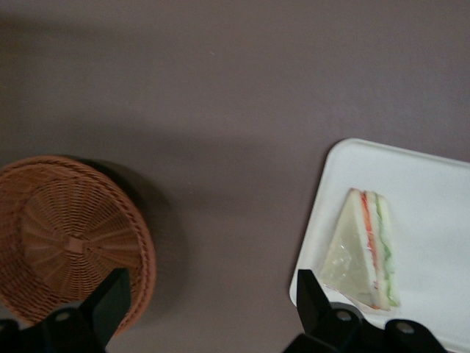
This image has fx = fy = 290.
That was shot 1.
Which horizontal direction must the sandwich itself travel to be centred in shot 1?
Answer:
Left.
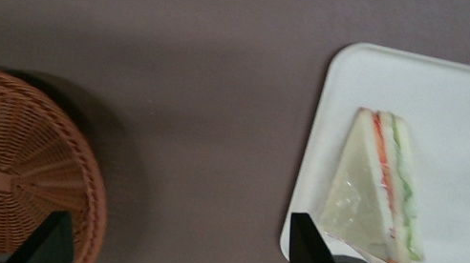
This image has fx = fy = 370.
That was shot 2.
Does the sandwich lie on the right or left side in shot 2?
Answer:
Right.
